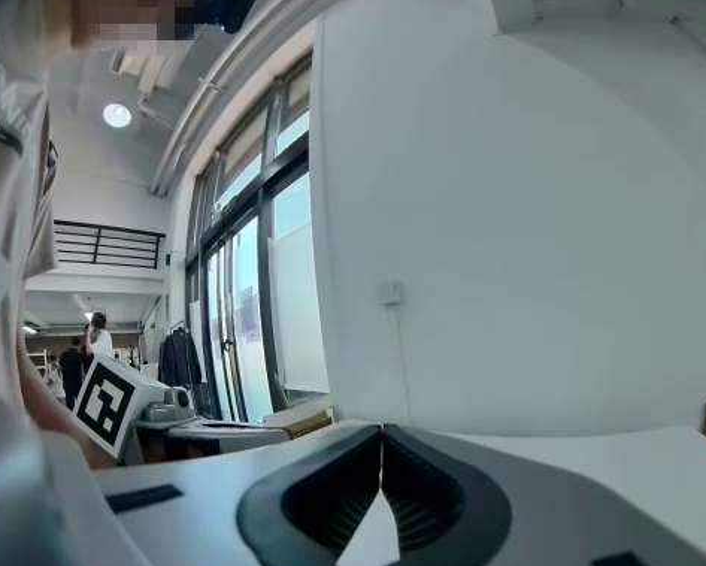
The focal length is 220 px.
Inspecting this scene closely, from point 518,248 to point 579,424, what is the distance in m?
0.56

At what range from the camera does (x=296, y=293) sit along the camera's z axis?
1697 millimetres

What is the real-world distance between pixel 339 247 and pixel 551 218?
31.39 inches

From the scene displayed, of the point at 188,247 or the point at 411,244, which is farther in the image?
the point at 188,247

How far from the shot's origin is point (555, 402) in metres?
0.42

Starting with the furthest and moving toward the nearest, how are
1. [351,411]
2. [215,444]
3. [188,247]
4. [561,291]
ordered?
[188,247], [351,411], [561,291], [215,444]

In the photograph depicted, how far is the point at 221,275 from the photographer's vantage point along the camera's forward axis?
8.232 feet

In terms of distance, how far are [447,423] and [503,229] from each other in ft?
2.19

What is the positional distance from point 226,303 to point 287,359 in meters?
1.15

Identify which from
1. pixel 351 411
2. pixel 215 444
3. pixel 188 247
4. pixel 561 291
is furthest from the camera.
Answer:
pixel 188 247

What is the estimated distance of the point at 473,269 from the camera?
2.116 feet

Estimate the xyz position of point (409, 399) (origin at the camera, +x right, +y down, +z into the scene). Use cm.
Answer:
(19.7, 41.7, 71.9)

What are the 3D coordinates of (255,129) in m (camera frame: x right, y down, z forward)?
(-1.351, -2.103, 2.790)

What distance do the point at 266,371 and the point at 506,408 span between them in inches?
67.78

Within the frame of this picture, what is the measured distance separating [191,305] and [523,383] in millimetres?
4184

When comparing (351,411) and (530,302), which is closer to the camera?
(530,302)

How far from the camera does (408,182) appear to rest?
2.717ft

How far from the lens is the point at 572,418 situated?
382 mm

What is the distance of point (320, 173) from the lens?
1141 mm

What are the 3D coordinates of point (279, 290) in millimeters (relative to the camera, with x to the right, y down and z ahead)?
(-597, 53, 1836)

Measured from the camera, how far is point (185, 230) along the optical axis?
3.75m

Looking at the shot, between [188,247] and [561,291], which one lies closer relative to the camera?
[561,291]

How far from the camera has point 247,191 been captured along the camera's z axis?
2.19 meters
